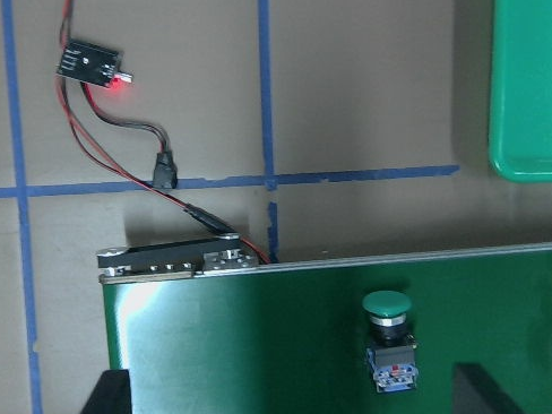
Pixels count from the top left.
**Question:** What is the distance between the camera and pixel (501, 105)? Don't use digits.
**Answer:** fifty centimetres

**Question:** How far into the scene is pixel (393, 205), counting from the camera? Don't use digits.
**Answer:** fifty-two centimetres

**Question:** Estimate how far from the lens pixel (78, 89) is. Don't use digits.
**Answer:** forty-eight centimetres

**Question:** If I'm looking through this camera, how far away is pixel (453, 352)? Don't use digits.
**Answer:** forty-seven centimetres

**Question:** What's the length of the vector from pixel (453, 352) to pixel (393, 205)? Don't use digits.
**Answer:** fourteen centimetres

